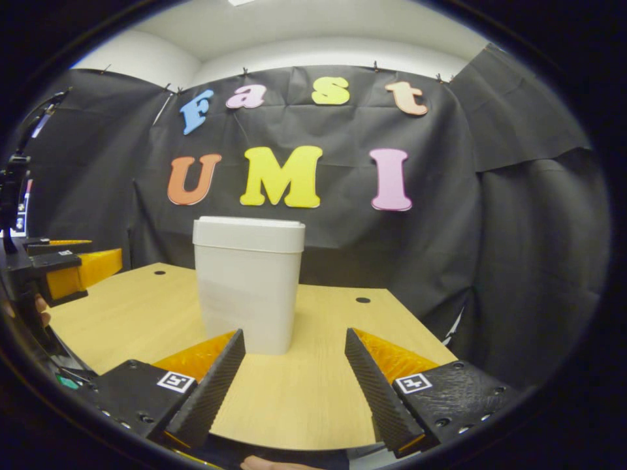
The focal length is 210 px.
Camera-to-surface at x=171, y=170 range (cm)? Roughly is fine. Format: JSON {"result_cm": 90}
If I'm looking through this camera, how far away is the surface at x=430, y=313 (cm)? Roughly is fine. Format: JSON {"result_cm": 77}
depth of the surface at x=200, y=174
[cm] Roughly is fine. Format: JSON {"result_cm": 88}
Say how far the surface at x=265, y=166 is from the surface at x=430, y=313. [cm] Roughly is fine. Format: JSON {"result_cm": 106}
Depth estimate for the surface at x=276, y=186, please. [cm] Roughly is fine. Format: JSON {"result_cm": 87}
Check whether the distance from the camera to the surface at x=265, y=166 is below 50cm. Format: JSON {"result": false}
